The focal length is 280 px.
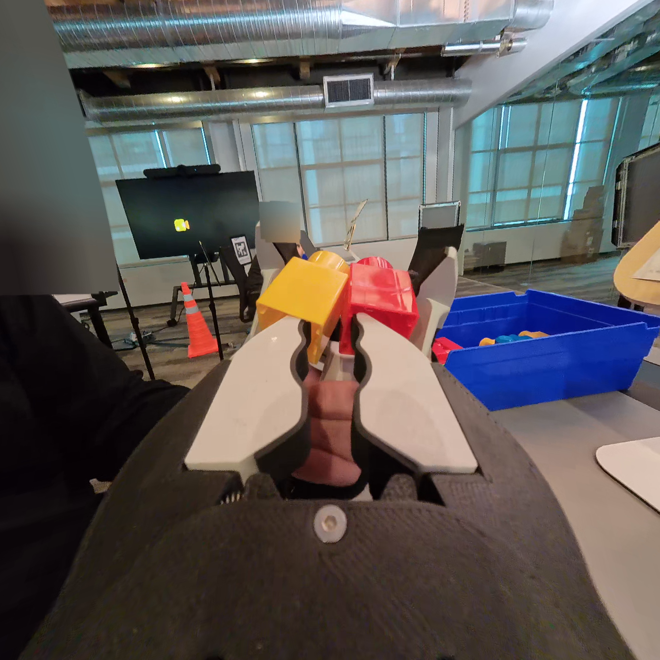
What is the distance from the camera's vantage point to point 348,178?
15.969 feet

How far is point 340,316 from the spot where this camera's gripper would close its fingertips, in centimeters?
0.7

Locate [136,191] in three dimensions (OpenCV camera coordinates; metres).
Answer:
(-2.363, -1.690, 3.390)

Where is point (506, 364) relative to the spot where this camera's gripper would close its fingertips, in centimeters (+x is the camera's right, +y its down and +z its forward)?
(20.7, 4.8, 18.2)

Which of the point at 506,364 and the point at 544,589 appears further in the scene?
the point at 506,364

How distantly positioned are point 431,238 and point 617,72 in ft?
16.95

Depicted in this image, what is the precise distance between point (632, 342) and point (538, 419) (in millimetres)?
150

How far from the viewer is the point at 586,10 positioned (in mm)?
2455

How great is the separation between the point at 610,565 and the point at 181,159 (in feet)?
18.18

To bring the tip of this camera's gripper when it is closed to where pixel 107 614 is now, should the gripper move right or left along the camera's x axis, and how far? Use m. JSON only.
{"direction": "left", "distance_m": 0.033}

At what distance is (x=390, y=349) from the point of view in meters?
0.10

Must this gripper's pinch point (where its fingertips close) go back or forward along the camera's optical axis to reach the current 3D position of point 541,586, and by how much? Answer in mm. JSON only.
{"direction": "back", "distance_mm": 102}

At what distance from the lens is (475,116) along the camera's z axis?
4.07m

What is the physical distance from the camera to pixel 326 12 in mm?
2467

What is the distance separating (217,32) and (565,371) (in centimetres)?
372.2

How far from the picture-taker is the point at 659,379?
38.8cm

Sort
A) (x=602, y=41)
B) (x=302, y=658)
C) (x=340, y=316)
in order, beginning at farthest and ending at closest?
1. (x=602, y=41)
2. (x=340, y=316)
3. (x=302, y=658)

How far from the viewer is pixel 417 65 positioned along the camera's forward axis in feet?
13.12

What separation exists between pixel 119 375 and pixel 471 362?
40.4 centimetres

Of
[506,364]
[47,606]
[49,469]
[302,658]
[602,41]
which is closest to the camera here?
[302,658]

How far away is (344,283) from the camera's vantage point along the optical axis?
0.13 metres

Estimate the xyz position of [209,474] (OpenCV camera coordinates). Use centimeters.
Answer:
(-2.7, 3.2, 6.2)

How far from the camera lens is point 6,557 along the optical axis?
176mm

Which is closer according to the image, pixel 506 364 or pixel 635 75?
pixel 506 364

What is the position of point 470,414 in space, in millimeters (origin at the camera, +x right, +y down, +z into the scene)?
(39, 23, 76)

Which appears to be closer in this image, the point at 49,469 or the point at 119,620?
the point at 119,620

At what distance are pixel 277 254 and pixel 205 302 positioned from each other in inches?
197.43
